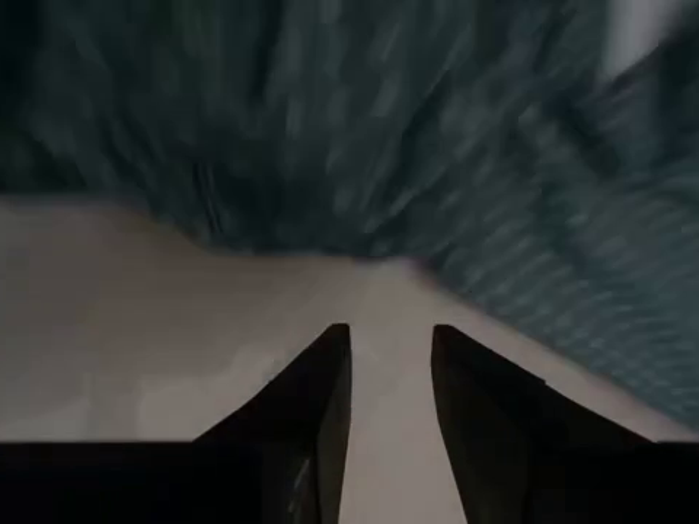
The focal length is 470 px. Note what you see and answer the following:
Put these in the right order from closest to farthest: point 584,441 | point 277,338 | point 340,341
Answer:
point 584,441
point 340,341
point 277,338

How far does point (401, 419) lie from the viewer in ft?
0.49

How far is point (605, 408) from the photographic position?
0.614 feet

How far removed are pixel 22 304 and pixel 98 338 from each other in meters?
0.02

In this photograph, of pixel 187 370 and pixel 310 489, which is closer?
pixel 310 489

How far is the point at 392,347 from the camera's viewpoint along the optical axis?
14.7cm

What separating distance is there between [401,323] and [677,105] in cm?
14.2

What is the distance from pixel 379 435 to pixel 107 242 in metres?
0.10

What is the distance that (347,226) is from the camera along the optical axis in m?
0.14

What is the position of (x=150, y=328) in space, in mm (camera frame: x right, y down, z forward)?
(-50, 17, 120)

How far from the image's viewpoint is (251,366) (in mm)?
130

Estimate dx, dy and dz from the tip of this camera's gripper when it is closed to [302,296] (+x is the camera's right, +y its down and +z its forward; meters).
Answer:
(-0.026, -0.010, 0.025)

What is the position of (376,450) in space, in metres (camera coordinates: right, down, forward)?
(0.009, 0.060, 0.148)

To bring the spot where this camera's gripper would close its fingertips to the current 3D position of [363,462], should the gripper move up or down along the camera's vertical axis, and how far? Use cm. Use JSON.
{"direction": "down", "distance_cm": 4.3}

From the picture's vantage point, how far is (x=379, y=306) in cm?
14.4

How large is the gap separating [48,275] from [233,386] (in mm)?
53

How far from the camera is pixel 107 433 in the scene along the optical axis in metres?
0.12

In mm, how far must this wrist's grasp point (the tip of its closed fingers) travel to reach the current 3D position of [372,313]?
35

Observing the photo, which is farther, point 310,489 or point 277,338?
point 277,338

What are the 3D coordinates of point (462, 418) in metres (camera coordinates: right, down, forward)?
(0.020, 0.028, 0.084)

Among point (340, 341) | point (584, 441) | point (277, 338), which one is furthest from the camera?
point (277, 338)

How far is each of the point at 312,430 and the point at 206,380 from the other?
73 mm

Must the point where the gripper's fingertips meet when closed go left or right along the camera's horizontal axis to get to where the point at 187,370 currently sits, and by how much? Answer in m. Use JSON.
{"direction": "left", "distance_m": 0.055}

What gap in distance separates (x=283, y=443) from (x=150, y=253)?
76mm

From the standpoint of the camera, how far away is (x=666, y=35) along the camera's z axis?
0.17m

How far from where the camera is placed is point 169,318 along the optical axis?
4.76 inches
